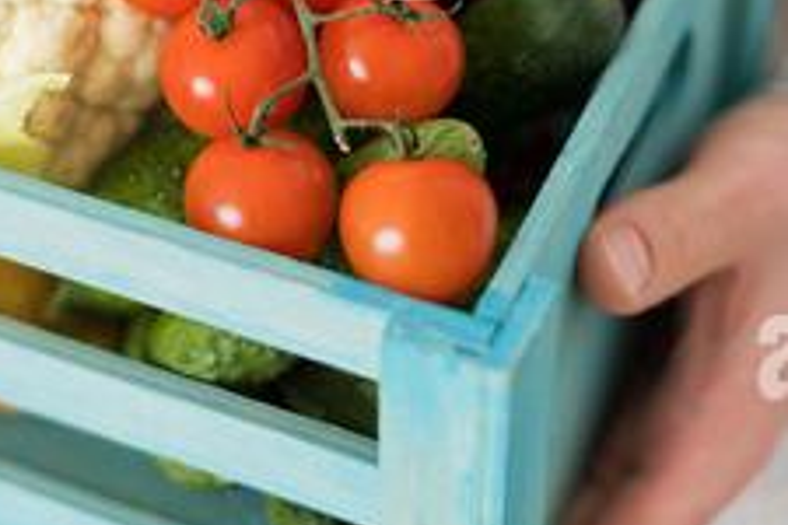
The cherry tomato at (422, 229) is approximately 3 centimeters in width.
